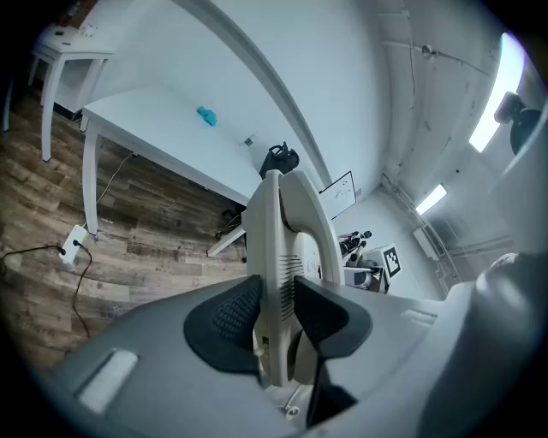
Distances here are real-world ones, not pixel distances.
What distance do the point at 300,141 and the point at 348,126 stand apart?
2.737ft

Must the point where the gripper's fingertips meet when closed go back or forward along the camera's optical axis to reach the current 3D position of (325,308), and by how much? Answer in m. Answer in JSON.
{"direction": "back", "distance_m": 0.049}

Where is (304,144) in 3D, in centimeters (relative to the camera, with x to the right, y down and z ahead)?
(43.4, -111.1, 178.8)

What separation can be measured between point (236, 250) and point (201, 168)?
3.761ft

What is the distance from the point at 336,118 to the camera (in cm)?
145.6

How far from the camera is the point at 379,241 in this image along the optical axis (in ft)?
11.395

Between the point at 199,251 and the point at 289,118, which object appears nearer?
the point at 199,251

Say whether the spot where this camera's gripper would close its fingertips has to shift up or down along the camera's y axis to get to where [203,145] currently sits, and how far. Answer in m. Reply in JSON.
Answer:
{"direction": "up", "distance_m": 0.419}

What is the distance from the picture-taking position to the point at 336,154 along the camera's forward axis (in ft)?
6.580

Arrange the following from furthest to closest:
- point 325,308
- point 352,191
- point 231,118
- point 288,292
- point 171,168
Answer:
point 352,191 > point 231,118 > point 171,168 > point 288,292 > point 325,308

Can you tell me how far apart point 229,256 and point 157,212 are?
78.6 cm

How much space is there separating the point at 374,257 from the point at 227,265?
1.242 metres

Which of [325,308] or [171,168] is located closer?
[325,308]

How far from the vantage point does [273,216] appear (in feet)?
0.349

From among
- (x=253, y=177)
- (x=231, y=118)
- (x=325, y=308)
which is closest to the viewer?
(x=325, y=308)

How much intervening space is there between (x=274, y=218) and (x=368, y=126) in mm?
2793

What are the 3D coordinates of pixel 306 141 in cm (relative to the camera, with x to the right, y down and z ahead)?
(45.3, -113.5, 175.1)

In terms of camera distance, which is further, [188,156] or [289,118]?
[289,118]

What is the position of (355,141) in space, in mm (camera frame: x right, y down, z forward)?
(1432, -1358, 1908)

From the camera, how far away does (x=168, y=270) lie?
70.5 centimetres

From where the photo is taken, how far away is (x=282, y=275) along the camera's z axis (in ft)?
0.327

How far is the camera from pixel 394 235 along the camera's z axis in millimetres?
3303

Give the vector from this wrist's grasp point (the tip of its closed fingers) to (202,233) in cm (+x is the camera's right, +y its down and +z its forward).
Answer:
(-71.8, 10.3, 104.0)

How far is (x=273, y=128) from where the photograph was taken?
4.757 ft

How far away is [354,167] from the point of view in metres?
2.486

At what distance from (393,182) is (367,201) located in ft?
3.673

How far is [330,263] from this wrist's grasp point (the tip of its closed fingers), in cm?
4.2
